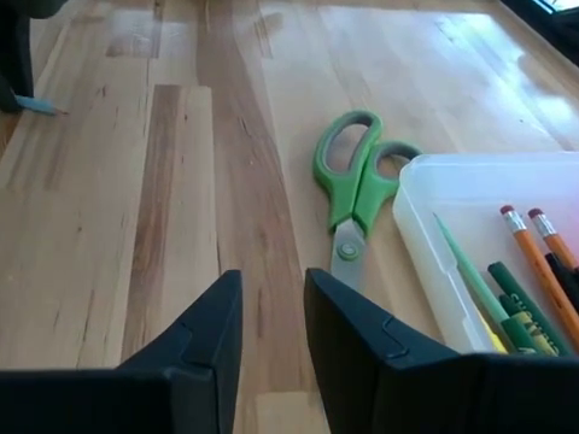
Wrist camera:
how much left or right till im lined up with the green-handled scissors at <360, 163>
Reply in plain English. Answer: The side offset from the fingertips to the green-handled scissors at <360, 163> works out to 2.7 inches right.
